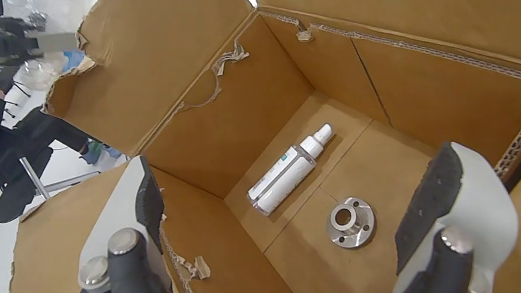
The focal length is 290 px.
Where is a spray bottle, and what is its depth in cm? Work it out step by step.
Location: (288, 170)
Opposite edges: (254, 207), (331, 126)
Span in pixels = sqrt((331 - 254)**2 + (207 - 126)**2) = 112 px
Real span ~ 13.8 cm
Depth = focal length * real span / span in pixels = 290 * 13.8 / 112 = 35.7 cm
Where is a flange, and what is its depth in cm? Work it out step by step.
Location: (350, 223)
Opposite edges: (344, 247), (360, 199)
Span in pixels = sqrt((360 - 344)**2 + (247 - 199)**2) = 51 px
Real span ~ 5.5 cm
Depth = focal length * real span / span in pixels = 290 * 5.5 / 51 = 31.3 cm
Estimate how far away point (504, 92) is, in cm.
15.8
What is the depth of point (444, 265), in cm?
7.0
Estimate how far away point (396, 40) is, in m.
0.20
